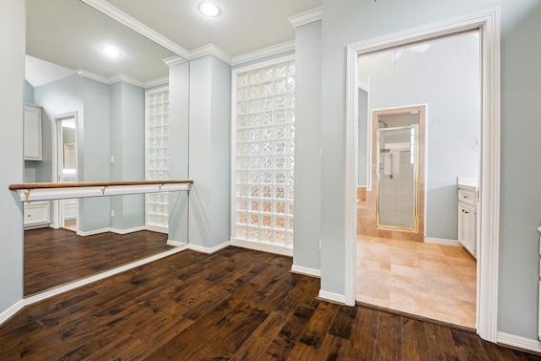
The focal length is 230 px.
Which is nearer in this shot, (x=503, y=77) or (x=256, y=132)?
(x=503, y=77)

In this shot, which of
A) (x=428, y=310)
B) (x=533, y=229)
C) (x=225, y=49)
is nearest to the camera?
(x=533, y=229)

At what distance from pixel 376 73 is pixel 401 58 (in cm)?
40

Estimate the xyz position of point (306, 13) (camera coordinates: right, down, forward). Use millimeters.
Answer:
(382, -1764, 2441)

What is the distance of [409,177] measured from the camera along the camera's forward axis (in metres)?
3.93

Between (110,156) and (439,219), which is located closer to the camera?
(110,156)

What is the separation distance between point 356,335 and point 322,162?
1.28m

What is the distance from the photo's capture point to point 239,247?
3410 mm

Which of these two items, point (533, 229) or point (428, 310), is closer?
point (533, 229)

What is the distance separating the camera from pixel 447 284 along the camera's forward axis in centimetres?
235

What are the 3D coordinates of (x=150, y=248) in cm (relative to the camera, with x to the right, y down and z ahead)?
(-156, 88, 304)

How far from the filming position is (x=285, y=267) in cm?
274

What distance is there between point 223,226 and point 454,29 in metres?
3.15

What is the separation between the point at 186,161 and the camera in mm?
3313

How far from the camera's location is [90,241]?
260 centimetres

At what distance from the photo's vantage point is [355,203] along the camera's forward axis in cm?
196

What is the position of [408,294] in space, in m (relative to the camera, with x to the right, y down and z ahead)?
(1.24, 1.02, 2.15)

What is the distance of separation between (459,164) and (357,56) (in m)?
2.76

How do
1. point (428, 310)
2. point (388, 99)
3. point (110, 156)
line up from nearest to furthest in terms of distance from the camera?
point (428, 310) → point (110, 156) → point (388, 99)

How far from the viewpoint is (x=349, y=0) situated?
191 cm

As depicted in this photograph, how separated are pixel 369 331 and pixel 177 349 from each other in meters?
1.27

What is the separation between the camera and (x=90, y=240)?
2600 millimetres

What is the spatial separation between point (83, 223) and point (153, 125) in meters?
1.39
